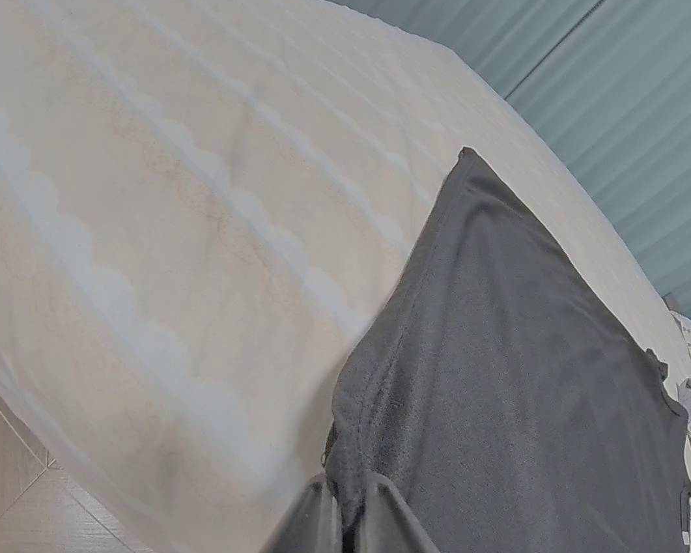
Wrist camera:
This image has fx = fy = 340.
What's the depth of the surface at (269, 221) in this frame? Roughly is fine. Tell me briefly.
The depth of the surface at (269, 221) is 17 cm.
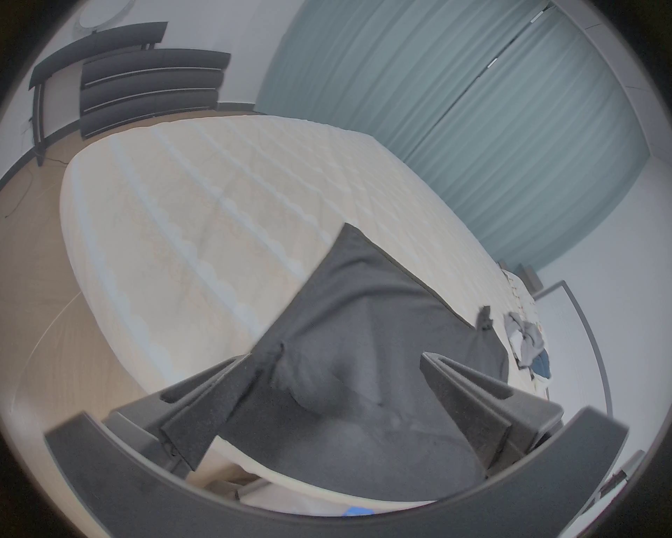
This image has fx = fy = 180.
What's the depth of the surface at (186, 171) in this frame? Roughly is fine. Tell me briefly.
The depth of the surface at (186, 171) is 19 cm.
